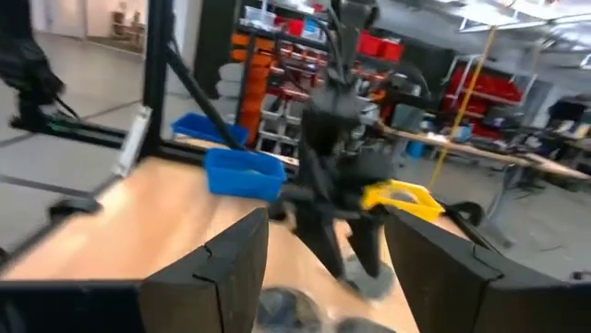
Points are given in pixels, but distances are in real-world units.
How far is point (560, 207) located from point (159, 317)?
4901 millimetres

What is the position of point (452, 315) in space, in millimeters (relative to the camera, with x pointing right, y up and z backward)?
(36, -34, -69)

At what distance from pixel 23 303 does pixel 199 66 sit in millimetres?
3982

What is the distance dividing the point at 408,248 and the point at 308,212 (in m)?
0.246

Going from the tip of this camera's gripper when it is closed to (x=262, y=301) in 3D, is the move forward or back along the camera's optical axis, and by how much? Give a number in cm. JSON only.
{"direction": "forward", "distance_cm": 24.1}

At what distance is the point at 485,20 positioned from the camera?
387.3 centimetres

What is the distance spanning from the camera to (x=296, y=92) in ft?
7.717

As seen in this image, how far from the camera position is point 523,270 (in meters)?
0.063

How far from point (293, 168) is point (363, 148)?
1.332 feet

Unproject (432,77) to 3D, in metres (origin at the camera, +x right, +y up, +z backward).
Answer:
(1.875, 1.278, -4.155)

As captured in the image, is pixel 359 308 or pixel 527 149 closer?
pixel 359 308

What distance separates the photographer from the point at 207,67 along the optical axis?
3.608 m

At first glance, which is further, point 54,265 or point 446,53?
point 446,53

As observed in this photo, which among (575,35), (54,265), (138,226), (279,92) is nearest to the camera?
(54,265)

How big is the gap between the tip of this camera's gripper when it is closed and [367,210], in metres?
0.302

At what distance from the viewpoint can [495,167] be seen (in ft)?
14.455

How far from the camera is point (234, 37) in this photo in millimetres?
2447

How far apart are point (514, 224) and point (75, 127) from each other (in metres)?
3.480

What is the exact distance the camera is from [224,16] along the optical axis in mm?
3360

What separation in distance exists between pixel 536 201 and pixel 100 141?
462.1 cm

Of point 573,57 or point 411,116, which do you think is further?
point 573,57

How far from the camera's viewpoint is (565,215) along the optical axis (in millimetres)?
3442

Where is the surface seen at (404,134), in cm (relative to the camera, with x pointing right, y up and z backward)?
(76.7, 25.2, -215.9)

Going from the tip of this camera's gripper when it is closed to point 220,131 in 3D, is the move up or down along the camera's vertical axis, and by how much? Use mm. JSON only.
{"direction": "up", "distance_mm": 99}

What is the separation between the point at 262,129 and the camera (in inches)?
95.41

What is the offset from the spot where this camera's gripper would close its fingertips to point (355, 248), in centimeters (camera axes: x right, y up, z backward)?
(6.4, -8.1, -27.4)

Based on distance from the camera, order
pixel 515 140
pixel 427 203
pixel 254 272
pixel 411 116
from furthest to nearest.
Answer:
pixel 515 140, pixel 411 116, pixel 427 203, pixel 254 272
